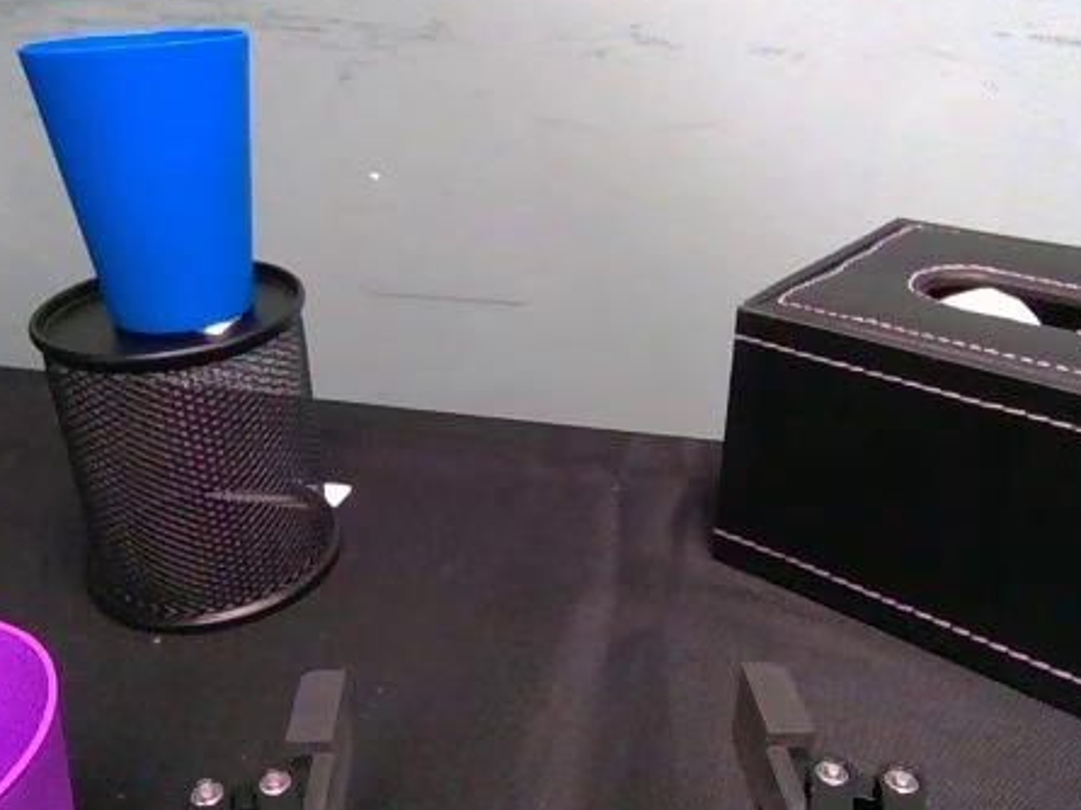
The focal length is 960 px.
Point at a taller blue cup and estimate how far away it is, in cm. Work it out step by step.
Location: (144, 110)
Opposite edges: (66, 184), (251, 180)
Apparent span = √((251 − 66)² + (184 − 180)²) = 185 px
Actual span ≈ 5.1 cm
Depth = focal length × actual span / apparent span = 960 × 5.1 / 185 = 26.5 cm
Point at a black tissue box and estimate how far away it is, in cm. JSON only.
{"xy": [1011, 493], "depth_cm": 25.8}
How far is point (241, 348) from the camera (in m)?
0.28
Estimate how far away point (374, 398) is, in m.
0.79
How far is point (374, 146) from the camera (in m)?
0.69
